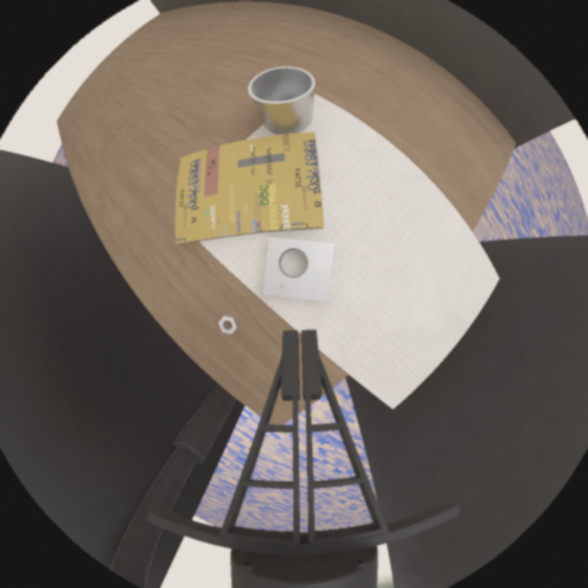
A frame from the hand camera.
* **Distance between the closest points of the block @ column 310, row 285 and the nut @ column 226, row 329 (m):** 0.062
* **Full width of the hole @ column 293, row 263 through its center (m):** 0.039
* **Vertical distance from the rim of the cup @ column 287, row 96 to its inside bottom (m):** 0.078
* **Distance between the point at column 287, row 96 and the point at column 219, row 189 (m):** 0.205
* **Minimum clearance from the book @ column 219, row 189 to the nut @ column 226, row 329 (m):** 0.118
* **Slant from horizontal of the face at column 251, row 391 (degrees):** 0
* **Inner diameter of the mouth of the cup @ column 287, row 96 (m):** 0.083
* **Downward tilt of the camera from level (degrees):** 81
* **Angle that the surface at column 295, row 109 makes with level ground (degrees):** 89
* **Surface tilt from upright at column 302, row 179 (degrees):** 90
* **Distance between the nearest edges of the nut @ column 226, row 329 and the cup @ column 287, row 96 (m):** 0.299
